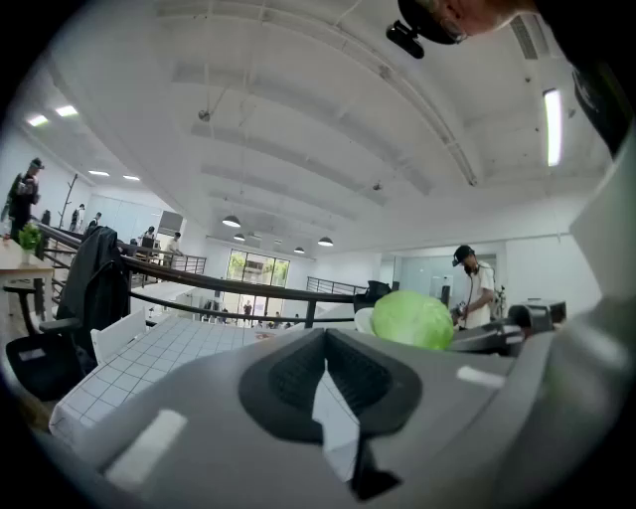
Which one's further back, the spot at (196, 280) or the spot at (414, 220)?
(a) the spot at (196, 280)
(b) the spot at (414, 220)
(b) the spot at (414, 220)
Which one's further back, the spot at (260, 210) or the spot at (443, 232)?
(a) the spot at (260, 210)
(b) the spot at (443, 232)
(a) the spot at (260, 210)
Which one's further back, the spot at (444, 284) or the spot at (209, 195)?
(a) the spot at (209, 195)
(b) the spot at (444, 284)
(a) the spot at (209, 195)
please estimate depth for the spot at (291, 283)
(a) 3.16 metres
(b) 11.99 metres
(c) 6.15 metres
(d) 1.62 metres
(c) 6.15 metres
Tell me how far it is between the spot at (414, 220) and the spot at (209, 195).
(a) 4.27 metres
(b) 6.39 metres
(b) 6.39 metres
